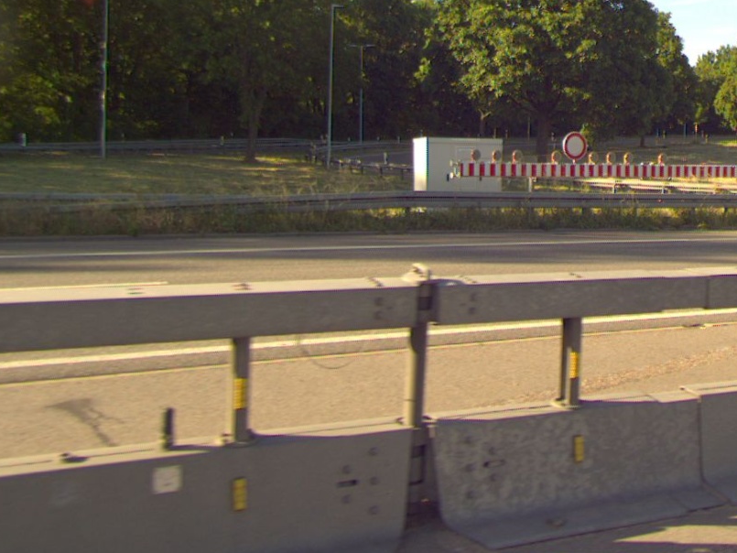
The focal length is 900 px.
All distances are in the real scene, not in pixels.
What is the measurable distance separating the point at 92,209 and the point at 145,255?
4593mm

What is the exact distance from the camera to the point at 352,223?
1643cm

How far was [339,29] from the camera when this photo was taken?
50.3 meters

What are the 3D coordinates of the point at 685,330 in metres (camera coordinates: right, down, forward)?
(2.26, 0.39, 6.24)

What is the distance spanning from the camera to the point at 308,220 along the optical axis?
53.8ft

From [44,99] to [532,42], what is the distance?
40227 mm

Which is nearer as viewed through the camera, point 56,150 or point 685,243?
point 685,243

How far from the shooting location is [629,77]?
154 feet

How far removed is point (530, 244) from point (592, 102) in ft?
114

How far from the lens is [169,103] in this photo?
246 feet

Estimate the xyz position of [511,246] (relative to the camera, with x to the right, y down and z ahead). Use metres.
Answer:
(1.99, -0.39, 12.52)

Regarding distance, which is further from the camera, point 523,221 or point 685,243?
point 523,221

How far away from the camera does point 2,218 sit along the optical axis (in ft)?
49.1

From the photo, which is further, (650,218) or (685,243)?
(650,218)

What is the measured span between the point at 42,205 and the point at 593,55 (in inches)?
1376

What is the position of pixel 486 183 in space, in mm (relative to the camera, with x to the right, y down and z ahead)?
(2900, -2155, 21882)

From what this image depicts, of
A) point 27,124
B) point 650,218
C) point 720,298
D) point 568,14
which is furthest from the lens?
point 27,124

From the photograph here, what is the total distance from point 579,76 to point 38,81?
4341 cm

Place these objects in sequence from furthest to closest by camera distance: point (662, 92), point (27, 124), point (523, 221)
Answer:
1. point (27, 124)
2. point (662, 92)
3. point (523, 221)

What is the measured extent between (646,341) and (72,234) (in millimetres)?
10783

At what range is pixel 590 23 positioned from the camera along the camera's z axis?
44.4m

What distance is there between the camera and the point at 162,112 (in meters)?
73.9

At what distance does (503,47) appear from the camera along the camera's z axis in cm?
4501
